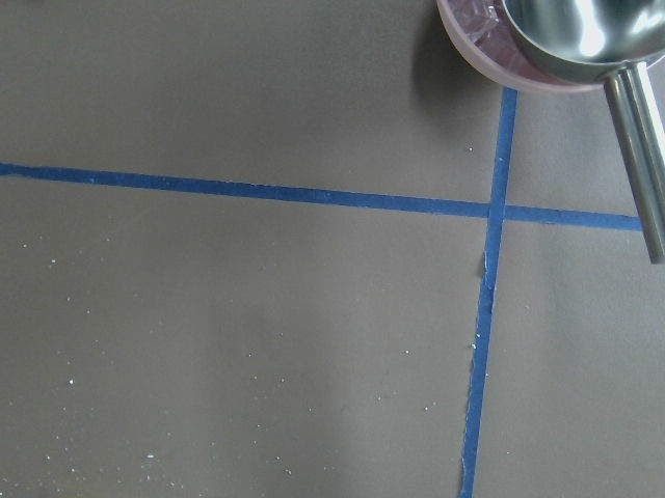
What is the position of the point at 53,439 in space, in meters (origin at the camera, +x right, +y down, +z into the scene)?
(-0.210, 0.144, 0.359)

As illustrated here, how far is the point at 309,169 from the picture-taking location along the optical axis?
13.30 inches

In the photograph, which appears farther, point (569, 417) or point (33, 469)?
point (33, 469)

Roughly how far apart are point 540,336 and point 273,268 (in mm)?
193

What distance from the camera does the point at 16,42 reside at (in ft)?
1.131

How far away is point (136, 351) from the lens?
1.155 feet

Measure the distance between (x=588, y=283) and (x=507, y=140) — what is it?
114mm

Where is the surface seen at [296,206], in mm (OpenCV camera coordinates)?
(-26, -29, 340)

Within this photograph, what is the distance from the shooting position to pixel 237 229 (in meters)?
0.343

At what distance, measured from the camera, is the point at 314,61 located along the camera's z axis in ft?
1.095

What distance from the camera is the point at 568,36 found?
24.2 cm

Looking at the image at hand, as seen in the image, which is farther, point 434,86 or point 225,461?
point 225,461

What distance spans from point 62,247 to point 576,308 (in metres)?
0.369

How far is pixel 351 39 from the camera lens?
13.06 inches

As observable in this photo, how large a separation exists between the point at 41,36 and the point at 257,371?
28.7cm

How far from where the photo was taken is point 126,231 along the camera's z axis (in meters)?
0.348

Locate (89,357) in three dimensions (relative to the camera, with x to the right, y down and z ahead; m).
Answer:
(-0.180, 0.081, 0.354)

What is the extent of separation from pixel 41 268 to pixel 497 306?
1.085ft

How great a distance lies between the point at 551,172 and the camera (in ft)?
1.079

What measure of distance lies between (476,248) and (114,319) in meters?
0.265
